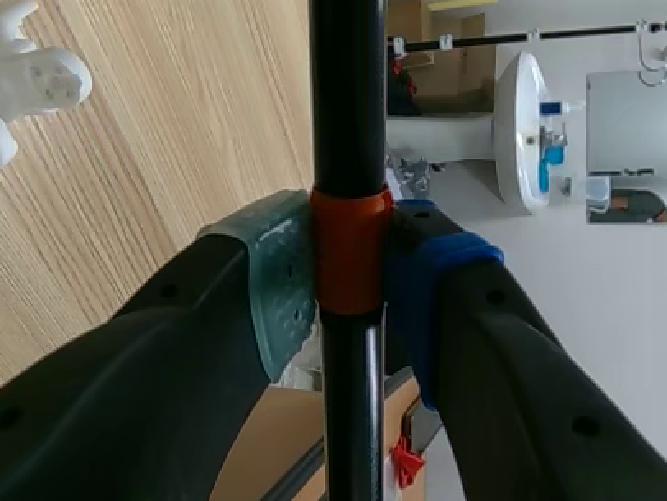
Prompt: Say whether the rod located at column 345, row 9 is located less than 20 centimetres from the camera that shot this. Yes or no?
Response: Yes.

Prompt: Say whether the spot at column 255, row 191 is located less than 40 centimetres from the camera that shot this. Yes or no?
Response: No.

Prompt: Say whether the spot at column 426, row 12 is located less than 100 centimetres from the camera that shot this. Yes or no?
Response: No.

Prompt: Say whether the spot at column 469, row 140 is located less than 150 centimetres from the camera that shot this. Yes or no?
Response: No.

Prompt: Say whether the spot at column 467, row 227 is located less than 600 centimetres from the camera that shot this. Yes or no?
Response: Yes.

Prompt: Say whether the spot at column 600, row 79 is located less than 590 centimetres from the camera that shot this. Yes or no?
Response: Yes.

